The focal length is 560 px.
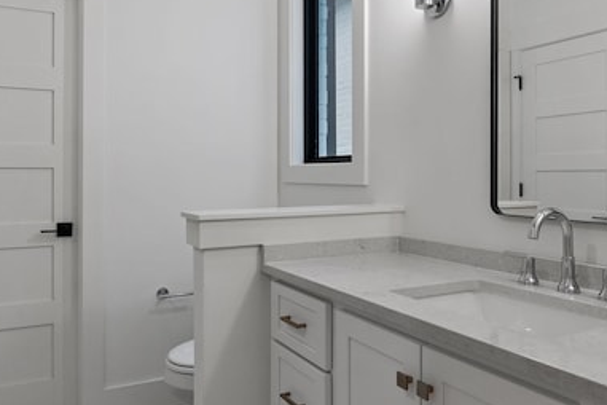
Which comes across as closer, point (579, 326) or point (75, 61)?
point (579, 326)

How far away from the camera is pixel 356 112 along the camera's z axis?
2.27 meters

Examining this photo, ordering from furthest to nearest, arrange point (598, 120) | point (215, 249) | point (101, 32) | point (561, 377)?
point (101, 32), point (215, 249), point (598, 120), point (561, 377)

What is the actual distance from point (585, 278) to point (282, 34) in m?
1.95

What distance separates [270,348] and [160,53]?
1513mm

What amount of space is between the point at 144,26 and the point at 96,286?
120cm

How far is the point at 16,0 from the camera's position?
2.31 meters

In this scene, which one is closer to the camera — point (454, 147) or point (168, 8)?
point (454, 147)

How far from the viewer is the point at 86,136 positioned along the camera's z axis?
2376mm

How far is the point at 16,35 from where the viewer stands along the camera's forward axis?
232 cm

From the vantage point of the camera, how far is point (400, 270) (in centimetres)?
167

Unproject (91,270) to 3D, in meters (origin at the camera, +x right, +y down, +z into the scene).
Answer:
(-0.93, 0.30, 2.41)

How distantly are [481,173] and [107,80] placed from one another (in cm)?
165

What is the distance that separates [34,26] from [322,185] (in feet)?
4.75

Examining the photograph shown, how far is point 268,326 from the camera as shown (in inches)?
70.1

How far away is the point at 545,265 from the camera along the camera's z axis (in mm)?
1500

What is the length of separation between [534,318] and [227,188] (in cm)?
172

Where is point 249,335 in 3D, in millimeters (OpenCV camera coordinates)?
(-173, 419, 1757)

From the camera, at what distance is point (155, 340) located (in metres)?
2.60

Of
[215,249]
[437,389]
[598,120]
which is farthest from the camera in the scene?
[215,249]

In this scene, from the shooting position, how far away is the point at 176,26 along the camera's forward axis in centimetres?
260

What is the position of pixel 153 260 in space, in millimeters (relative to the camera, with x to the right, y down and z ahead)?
(-703, 271, 2577)

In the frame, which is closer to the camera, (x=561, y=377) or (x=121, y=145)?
(x=561, y=377)
